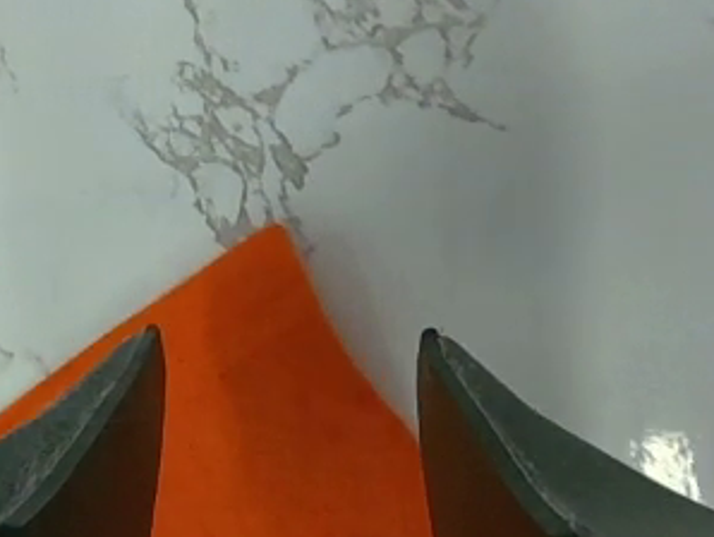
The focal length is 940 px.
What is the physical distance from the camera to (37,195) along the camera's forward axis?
0.592ft

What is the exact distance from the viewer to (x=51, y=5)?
17.8cm

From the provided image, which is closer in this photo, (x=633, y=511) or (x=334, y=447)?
(x=633, y=511)

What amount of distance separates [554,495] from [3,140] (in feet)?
0.448

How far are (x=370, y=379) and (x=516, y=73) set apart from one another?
6.1 cm

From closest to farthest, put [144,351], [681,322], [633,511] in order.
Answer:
[633,511] < [144,351] < [681,322]

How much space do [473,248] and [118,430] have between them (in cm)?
7.9

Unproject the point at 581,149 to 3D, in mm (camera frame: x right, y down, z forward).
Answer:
(39, -21, 164)

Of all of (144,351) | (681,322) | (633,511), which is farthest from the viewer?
(681,322)

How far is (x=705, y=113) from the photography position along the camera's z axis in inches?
6.31

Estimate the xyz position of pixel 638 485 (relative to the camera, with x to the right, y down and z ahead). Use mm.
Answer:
(26, 20, 90)

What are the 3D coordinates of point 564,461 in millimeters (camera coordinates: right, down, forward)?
(21, 19, 96)

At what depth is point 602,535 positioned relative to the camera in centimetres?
7.6

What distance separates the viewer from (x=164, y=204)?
0.176 meters

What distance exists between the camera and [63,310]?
181 mm

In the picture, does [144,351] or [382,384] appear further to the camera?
[382,384]

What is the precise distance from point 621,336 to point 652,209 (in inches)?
0.88

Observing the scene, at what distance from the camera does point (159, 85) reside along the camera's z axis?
0.175 meters

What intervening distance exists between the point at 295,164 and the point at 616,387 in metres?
0.069

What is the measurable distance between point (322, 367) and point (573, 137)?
6.1 cm

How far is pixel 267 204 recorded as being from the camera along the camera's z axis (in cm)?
17.3

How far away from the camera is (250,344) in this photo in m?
0.175
